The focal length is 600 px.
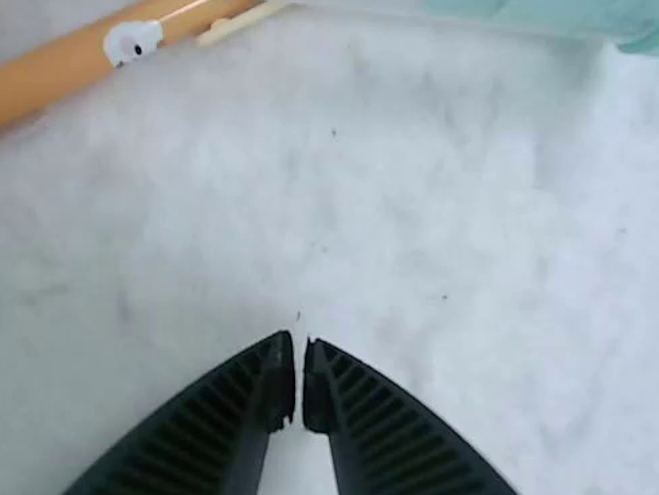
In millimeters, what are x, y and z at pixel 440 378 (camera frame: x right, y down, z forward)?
(32, 37, 169)

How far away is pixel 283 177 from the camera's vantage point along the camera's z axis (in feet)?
0.557

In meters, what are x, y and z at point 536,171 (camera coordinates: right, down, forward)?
(0.061, -0.023, 0.179)

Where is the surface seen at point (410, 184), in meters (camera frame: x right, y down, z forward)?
(0.023, -0.018, 0.174)

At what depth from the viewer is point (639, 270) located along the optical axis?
0.587 feet

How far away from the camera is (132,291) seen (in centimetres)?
16.2

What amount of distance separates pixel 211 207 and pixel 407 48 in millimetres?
73

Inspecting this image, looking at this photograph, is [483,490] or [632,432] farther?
[632,432]

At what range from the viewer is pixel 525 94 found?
0.593 ft

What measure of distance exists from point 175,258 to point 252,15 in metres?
0.069

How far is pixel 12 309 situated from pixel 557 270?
0.150 meters

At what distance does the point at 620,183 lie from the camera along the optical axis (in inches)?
7.15

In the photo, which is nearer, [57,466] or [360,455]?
[360,455]

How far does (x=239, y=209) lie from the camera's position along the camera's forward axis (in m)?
0.167

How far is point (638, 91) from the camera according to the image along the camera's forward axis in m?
0.185

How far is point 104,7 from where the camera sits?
163 mm

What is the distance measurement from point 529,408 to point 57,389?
0.422ft

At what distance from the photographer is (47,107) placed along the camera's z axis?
16.5cm

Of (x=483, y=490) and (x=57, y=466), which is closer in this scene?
(x=483, y=490)

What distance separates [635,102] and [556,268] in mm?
57

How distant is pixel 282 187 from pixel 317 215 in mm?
12
